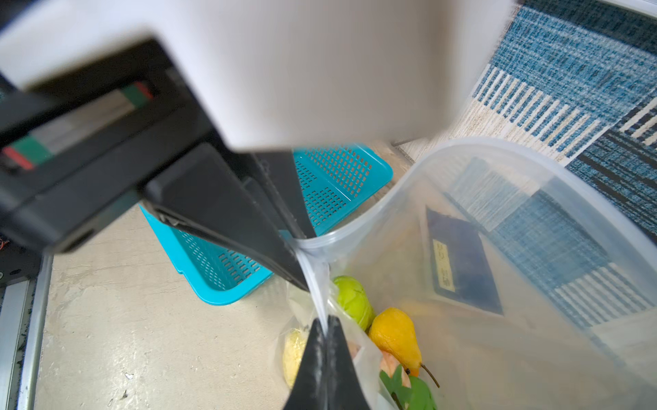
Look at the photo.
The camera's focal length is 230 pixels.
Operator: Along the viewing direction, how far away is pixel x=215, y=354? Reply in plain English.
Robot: Around 0.294 m.
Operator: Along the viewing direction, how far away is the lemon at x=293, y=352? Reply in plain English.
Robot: Around 0.293 m.
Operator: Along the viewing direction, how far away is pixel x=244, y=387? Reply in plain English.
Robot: Around 0.278 m.
